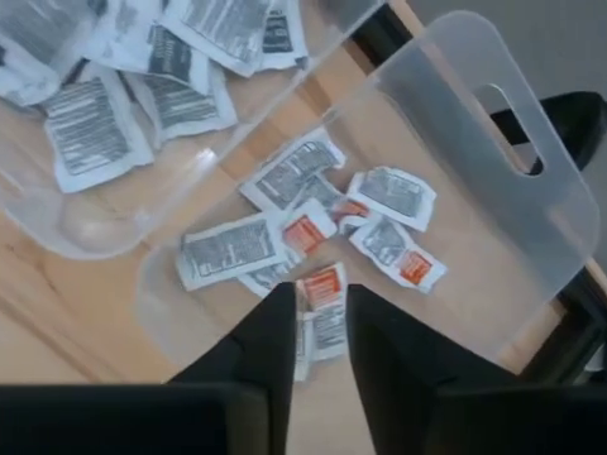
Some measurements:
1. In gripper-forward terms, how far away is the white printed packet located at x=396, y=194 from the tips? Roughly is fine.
15 centimetres forward.
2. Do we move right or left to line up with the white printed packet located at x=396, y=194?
Going by the photo, right.
